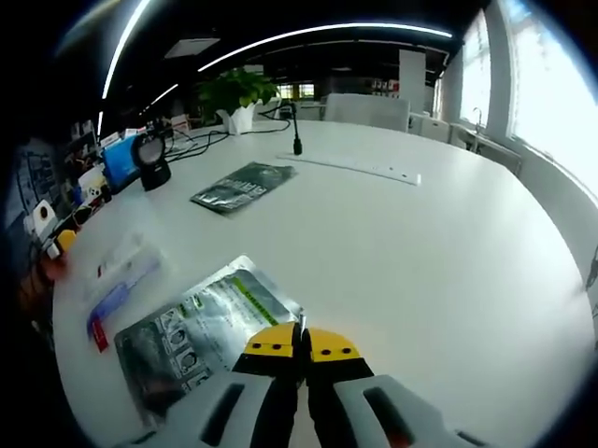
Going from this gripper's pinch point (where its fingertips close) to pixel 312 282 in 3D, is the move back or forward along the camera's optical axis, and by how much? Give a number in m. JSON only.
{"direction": "forward", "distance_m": 0.031}

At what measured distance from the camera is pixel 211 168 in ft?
1.289

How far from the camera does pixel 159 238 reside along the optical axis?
205mm

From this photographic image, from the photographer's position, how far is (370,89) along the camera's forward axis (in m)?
4.154

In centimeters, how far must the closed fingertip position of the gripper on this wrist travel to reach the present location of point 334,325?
1.3

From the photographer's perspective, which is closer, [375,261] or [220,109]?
[375,261]

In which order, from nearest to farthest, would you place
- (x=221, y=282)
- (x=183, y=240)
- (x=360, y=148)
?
(x=221, y=282)
(x=183, y=240)
(x=360, y=148)

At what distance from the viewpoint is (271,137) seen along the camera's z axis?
0.587m

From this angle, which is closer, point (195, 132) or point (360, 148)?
point (360, 148)

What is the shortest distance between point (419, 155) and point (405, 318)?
459 mm

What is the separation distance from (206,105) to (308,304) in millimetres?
854

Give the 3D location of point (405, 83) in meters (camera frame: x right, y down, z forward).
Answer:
(2.305, -3.568, 3.412)

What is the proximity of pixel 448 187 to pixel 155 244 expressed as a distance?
47.4 centimetres

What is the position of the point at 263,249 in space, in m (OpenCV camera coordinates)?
(-0.046, 0.019, 0.190)

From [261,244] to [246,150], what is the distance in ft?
1.269

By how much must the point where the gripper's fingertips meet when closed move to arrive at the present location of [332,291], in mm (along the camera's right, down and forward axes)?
(5, -7, 23)

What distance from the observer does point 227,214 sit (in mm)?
241

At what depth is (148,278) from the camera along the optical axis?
5.94 inches

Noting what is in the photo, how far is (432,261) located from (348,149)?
1.168 ft

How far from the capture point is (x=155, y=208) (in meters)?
0.271

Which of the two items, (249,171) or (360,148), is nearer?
(249,171)

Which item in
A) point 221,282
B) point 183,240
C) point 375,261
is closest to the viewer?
point 221,282

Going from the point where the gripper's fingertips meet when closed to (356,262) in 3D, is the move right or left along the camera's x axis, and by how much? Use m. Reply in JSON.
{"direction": "right", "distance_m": 0.029}

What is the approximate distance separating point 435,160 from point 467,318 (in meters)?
0.443

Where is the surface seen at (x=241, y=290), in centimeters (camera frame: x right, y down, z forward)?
(-5.4, 4.7, 14.4)

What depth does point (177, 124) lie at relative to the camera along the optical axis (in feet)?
3.231

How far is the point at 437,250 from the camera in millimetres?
178
